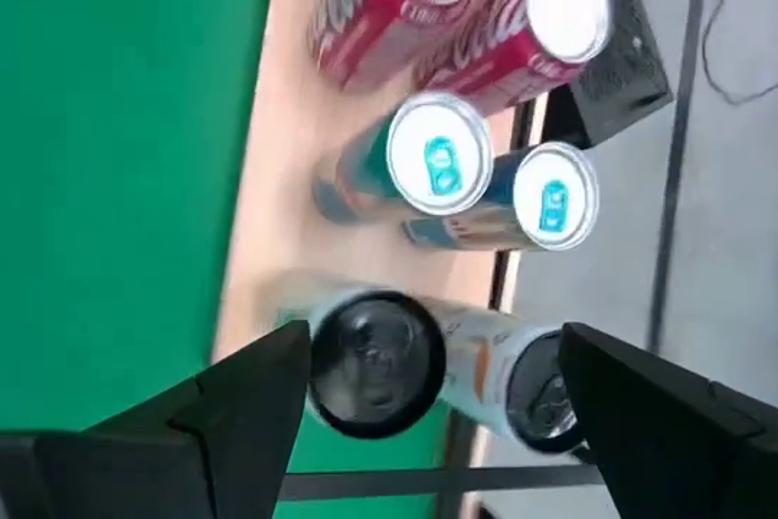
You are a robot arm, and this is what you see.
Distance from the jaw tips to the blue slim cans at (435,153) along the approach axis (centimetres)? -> 11.3 cm.
